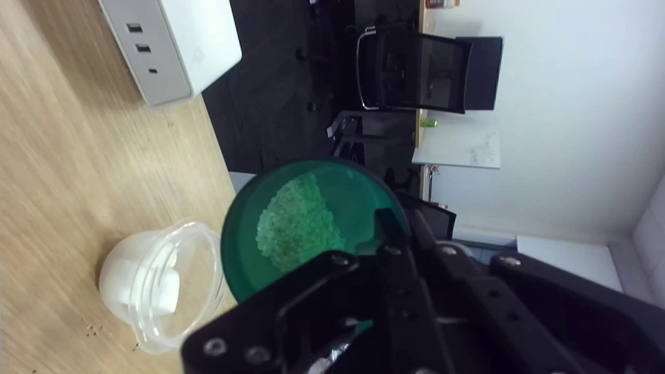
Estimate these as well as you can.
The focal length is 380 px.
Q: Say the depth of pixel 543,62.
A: About 129.6in from the camera.
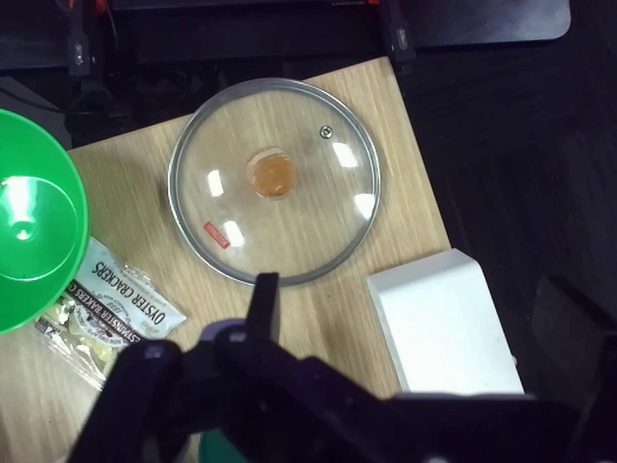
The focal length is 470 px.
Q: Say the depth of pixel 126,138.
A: About 15.6in from the camera.
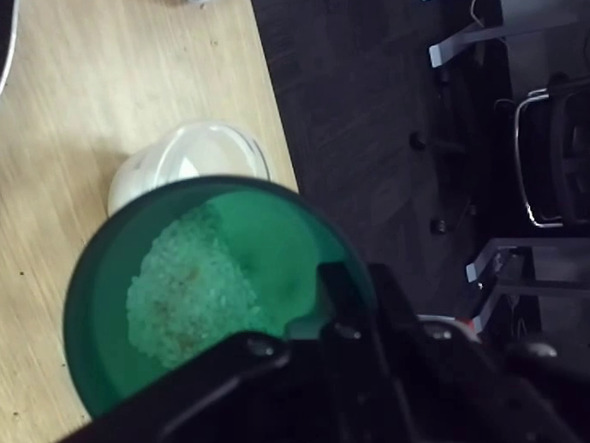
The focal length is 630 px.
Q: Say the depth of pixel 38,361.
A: About 12.6in from the camera.
